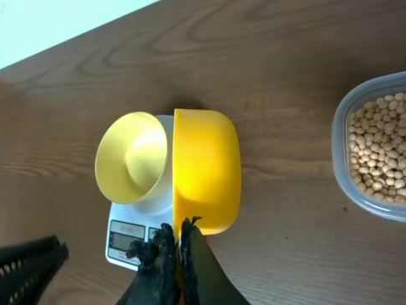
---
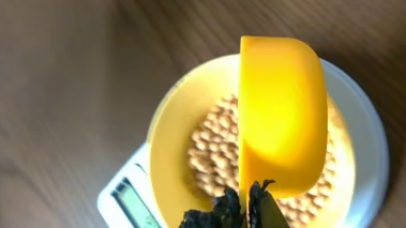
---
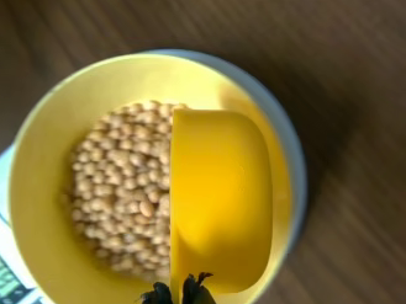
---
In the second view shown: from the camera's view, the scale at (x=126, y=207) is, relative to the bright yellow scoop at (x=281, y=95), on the left.
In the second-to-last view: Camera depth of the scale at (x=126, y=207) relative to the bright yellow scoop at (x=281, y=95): farther.
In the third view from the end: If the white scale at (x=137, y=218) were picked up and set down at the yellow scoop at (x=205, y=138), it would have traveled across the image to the right.
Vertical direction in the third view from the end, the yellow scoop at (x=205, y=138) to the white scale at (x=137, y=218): down.
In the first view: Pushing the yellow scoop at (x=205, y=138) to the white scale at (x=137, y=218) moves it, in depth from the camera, farther
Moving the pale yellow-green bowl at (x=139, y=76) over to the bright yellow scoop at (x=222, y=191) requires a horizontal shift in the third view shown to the right.
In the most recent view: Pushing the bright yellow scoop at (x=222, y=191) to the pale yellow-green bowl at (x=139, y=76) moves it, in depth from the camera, farther
